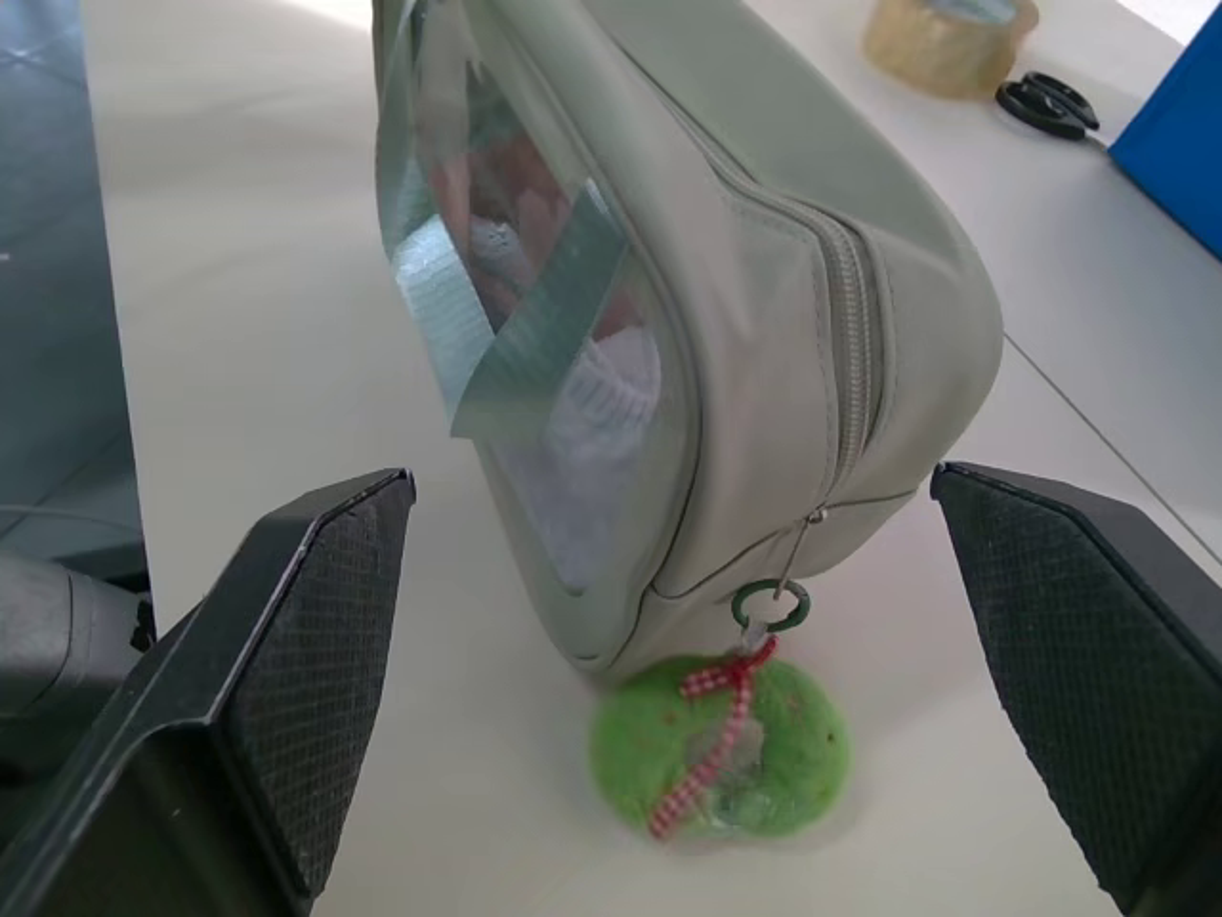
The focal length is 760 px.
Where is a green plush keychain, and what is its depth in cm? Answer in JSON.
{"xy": [732, 744], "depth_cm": 22.9}
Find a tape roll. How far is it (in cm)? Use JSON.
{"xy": [951, 48], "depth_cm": 51.2}
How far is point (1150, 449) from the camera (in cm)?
35.2
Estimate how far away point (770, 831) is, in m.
0.217
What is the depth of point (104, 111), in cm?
40.6
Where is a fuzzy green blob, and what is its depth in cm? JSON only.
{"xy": [646, 726], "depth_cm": 23.1}
